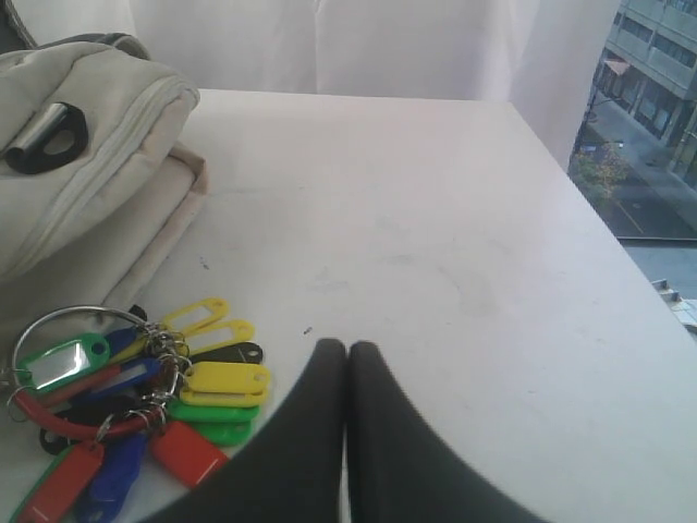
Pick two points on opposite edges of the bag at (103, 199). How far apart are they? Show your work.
Physical span ≈ 16.5 cm
Endpoints: (103, 45), (103, 303)
Span in pixels = 303 − 45 = 258 px
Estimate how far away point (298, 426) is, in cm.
8.1
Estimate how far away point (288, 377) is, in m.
0.33
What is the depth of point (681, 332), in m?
0.38
